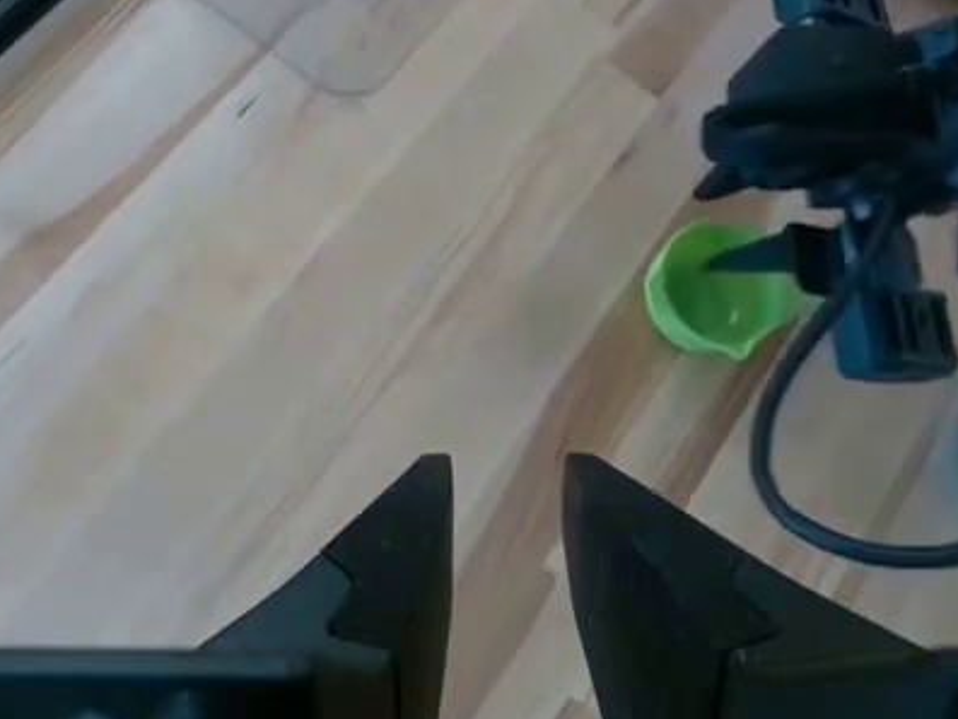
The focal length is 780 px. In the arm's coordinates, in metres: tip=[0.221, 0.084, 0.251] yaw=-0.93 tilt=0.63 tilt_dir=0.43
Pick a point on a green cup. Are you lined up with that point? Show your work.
Green cup: pixel (715, 310)
Going straight down, the gripper lands at: (383, 549)
Gap right in the image: about 0.165 m
Gap up in the image: about 0.118 m
Image right, in the arm's axes = (cos(yaw), sin(yaw)) = (cos(-0.93), sin(-0.93)) = (0.598, -0.802)
Image up, in the arm's axes = (-sin(yaw), cos(yaw)) = (0.802, 0.598)
Move = gap right * image right + gap up * image up = 0.165 * (0.598, -0.802) + 0.118 * (0.802, 0.598) = (0.193, -0.062) m
New position = tip + move = (0.221, 0.084) + (0.193, -0.062) = (0.414, 0.022) m
Length of the move = sqrt(0.193^2 + (-0.062)^2) = 0.203 m
Lined up (within 0.02 m)? 0.203 >= 0.02, so no
